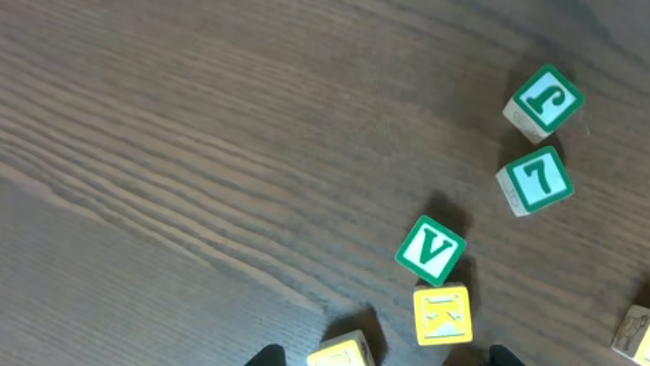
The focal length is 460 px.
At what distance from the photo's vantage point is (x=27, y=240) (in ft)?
1.099

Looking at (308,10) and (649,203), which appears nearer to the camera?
(649,203)

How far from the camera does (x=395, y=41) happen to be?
0.301m

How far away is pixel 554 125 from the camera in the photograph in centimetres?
24.6

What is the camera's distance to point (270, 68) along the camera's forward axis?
0.316m

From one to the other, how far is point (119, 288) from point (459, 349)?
22.3 cm

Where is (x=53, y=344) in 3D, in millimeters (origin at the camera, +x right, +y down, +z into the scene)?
(-180, 108, 322)

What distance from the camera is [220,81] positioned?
1.055 ft

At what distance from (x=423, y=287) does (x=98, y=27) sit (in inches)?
11.19

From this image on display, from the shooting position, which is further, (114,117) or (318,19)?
(114,117)

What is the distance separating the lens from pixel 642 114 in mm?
264

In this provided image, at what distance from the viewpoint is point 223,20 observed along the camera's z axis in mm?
327

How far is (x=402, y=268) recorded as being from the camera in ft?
0.924

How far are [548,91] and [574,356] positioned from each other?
15.7 centimetres

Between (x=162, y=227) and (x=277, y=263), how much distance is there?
0.081 meters

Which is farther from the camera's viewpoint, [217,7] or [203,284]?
[217,7]

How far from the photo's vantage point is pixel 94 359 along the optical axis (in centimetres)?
31.5

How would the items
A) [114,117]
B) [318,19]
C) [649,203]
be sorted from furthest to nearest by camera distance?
[114,117], [318,19], [649,203]

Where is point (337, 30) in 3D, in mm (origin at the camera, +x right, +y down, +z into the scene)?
(9, -100, 310)

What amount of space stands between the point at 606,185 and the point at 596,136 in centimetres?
3.0

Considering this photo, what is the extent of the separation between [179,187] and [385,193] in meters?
0.136

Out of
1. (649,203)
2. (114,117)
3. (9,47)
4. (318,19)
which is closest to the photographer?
(649,203)

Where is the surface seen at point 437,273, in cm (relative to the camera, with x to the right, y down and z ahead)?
(6.3, 5.0, 24.8)
